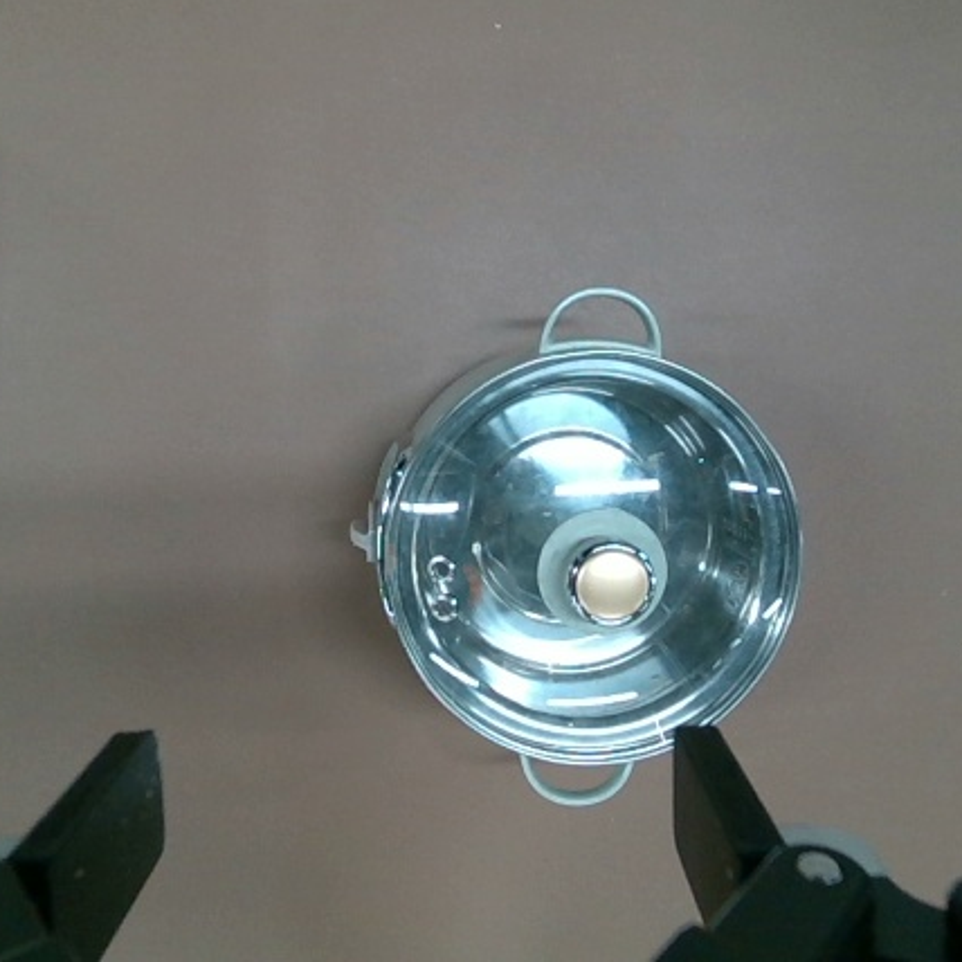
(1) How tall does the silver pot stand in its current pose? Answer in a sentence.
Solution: It stands 18.2 cm high.
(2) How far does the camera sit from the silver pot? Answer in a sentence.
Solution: I'd estimate 44.9 cm.
